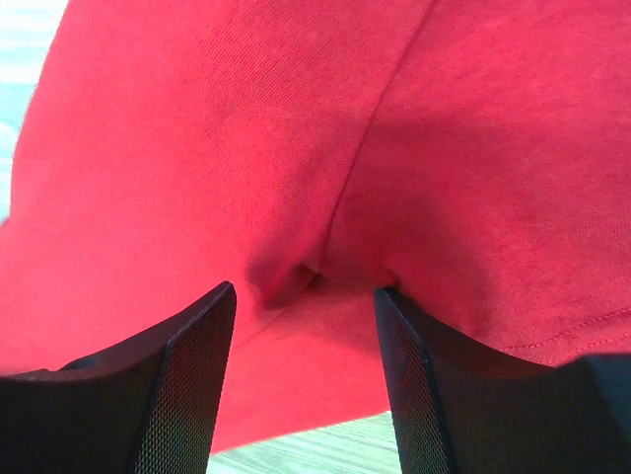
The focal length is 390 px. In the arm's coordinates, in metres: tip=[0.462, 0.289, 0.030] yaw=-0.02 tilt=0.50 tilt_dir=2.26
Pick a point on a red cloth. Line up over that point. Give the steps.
Red cloth: at (312, 153)
Spot straight below the gripper: (304, 287)
Offset right in the image ≈ 0.003 m
Offset up in the image ≈ 0.053 m
Image right, in the arm's axes = (cos(yaw), sin(yaw)) = (cos(-0.02), sin(-0.02)) = (1.000, -0.020)
Image up, in the arm's axes = (-sin(yaw), cos(yaw)) = (0.020, 1.000)
Move = offset right * image right + offset up * image up = 0.003 * (1.000, -0.020) + 0.053 * (0.020, 1.000) = (0.004, 0.053) m
New position = tip + move = (0.462, 0.289) + (0.004, 0.053) = (0.466, 0.342) m
Length of the move = sqrt(0.004^2 + 0.053^2) = 0.053 m
Lined up already (within 0.02 m)? 0.053 >= 0.02, so no
